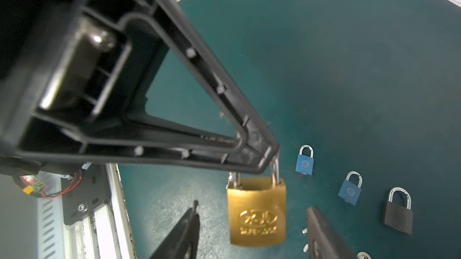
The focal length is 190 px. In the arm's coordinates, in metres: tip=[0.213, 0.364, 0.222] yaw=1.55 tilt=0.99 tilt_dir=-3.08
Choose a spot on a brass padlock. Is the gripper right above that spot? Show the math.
Brass padlock: at (257, 195)
Where the gripper would land: (251, 218)
Error right in the picture ≈ 0.006 m
Error up in the picture ≈ 0.006 m
Picture right, in the arm's axes = (cos(yaw), sin(yaw)) = (cos(1.55), sin(1.55)) = (0.021, 1.000)
Picture up, in the arm's axes = (-sin(yaw), cos(yaw)) = (-1.000, 0.021)
Move = error right × picture right + error up × picture up = 0.006 × (0.021, 1.000) + 0.006 × (-1.000, 0.021) = (-0.006, 0.006) m
Goal = tip + move = (0.213, 0.364) + (-0.006, 0.006) = (0.207, 0.370) m
Distance to move = √((-0.006)² + 0.006²) = 0.008 m
Lined up (within 0.02 m)? 0.008 < 0.02, so yes
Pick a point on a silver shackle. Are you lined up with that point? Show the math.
Silver shackle: at (395, 189)
Where the gripper would land: (251, 218)
Error right in the picture ≈ 0.172 m
Error up in the picture ≈ 0.035 m
Picture right, in the arm's axes = (cos(yaw), sin(yaw)) = (cos(1.55), sin(1.55)) = (0.021, 1.000)
Picture up, in the arm's axes = (-sin(yaw), cos(yaw)) = (-1.000, 0.021)
Move = error right × picture right + error up × picture up = 0.172 × (0.021, 1.000) + 0.035 × (-1.000, 0.021) = (-0.031, 0.173) m
Goal = tip + move = (0.213, 0.364) + (-0.031, 0.173) = (0.182, 0.537) m
Distance to move = √((-0.031)² + 0.173²) = 0.176 m
Lined up (within 0.02 m)? 0.176 ≥ 0.02, so no
